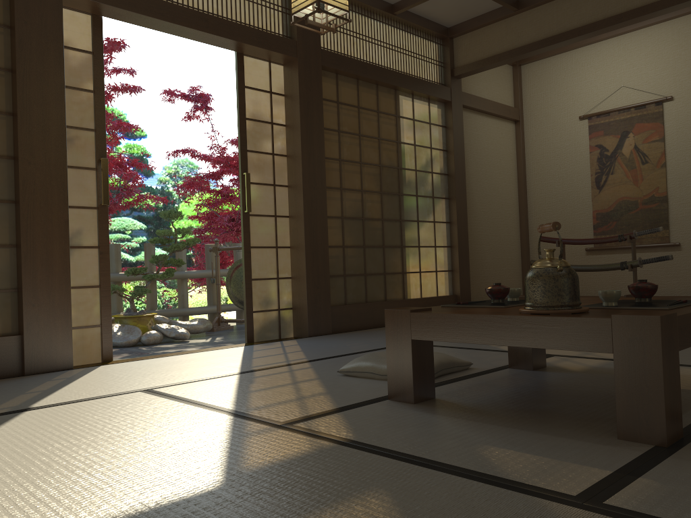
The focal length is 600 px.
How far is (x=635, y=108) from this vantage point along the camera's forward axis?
20.4 feet

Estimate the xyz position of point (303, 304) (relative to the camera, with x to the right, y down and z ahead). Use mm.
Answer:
(-335, 362, 4759)

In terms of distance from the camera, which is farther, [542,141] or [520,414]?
[542,141]

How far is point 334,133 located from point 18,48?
2490mm

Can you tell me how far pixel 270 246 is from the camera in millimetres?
4747

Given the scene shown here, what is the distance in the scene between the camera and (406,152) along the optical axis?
5790 mm

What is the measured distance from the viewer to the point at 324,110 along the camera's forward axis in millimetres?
5074

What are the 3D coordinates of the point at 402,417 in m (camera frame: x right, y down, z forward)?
(0.19, 0.54, 2.02)

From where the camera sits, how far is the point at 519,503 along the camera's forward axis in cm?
126

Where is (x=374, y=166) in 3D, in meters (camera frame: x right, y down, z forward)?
(0.27, -0.85, 5.47)

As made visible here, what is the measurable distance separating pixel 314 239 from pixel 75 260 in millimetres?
1801

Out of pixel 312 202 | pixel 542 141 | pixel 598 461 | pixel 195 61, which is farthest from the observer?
pixel 195 61

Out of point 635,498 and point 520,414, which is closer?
point 635,498

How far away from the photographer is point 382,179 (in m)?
5.54

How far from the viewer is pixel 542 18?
5521 millimetres

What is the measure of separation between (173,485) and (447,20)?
5.63 metres

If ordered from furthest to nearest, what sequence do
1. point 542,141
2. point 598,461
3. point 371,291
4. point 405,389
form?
1. point 542,141
2. point 371,291
3. point 405,389
4. point 598,461

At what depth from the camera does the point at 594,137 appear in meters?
6.54

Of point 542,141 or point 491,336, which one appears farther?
point 542,141

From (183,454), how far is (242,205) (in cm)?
305

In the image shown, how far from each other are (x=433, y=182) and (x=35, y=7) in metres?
3.81

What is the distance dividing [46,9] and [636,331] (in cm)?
353

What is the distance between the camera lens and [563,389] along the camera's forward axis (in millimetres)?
2375
